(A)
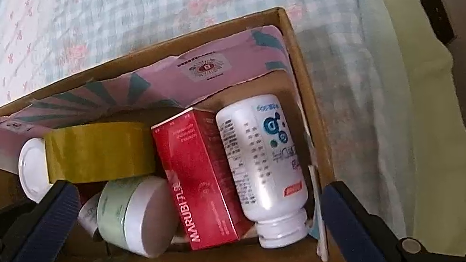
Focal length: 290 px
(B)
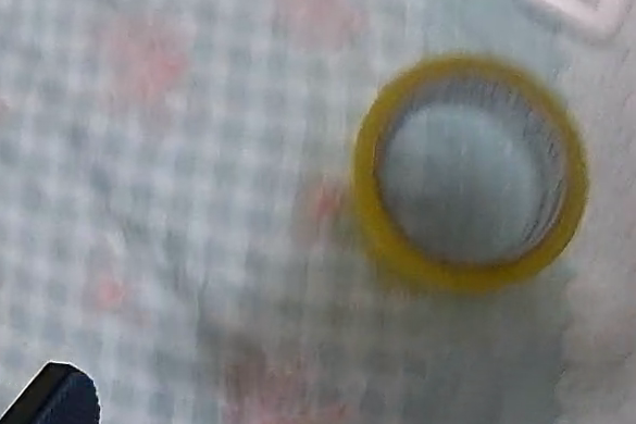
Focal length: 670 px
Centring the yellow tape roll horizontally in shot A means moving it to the right.
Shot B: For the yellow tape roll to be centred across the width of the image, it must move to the left.
